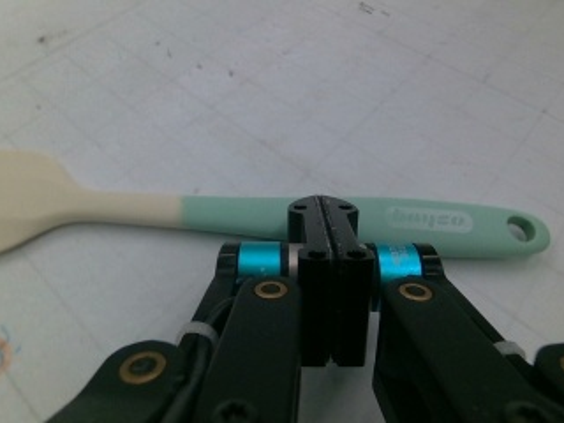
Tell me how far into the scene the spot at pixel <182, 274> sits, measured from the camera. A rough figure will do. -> Roughly 11 centimeters from the viewpoint.
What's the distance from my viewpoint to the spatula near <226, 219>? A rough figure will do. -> I'd estimate 10 centimeters.
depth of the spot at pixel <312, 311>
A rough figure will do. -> Approximately 8 centimeters.
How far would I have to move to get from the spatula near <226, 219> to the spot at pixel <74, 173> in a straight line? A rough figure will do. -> Roughly 6 centimeters in a straight line.
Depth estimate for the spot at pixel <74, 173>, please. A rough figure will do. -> Estimated at 13 centimeters.
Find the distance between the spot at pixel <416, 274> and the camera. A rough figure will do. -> About 8 centimeters from the camera.
